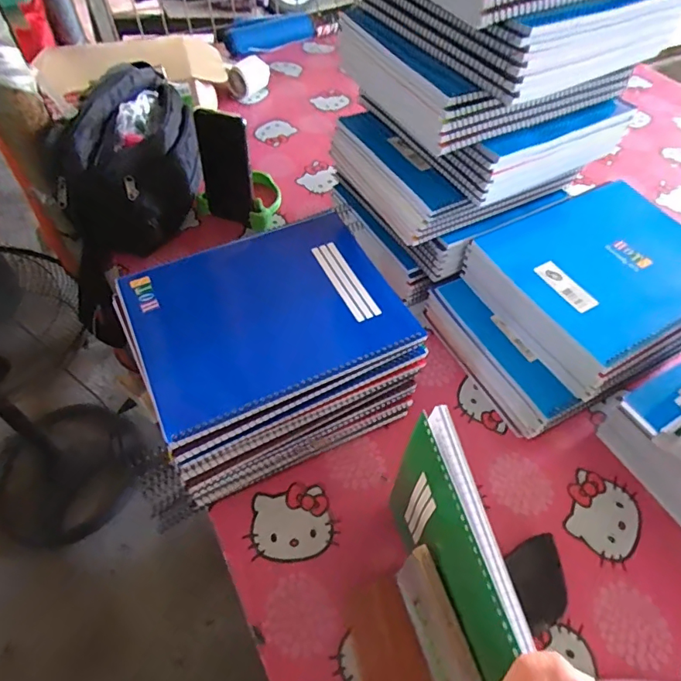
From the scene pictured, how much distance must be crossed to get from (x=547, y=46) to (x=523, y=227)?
214 mm

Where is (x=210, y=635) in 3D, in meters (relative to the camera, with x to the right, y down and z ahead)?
(-0.312, 0.711, 1.127)

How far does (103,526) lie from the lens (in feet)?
4.27

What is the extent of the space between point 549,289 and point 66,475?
1.41 m

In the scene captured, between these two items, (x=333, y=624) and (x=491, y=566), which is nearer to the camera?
(x=491, y=566)

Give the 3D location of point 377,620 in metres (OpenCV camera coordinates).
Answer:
(0.033, 0.249, 0.417)

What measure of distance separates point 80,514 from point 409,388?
1219mm

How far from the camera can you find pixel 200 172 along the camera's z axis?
2.304ft

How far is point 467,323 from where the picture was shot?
1.850ft

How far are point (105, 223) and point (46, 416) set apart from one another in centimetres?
104.3

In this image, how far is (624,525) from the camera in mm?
474

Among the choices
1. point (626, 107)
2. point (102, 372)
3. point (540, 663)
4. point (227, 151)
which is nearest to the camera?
point (540, 663)

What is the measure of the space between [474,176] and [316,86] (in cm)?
66.3

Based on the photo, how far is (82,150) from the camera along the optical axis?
56.9 centimetres

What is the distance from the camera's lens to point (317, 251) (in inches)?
19.97

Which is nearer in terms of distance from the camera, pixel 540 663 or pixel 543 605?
pixel 540 663

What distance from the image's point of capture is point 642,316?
0.49 m

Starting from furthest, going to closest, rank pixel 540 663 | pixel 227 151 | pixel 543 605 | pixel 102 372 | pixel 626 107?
pixel 102 372
pixel 227 151
pixel 626 107
pixel 543 605
pixel 540 663

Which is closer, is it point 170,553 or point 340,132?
point 340,132

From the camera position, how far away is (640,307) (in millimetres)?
493

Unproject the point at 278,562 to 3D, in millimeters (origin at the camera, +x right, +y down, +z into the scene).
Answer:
(-60, 214, 451)

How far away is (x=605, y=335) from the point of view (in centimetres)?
47.6

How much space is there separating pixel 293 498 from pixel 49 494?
122.1 centimetres
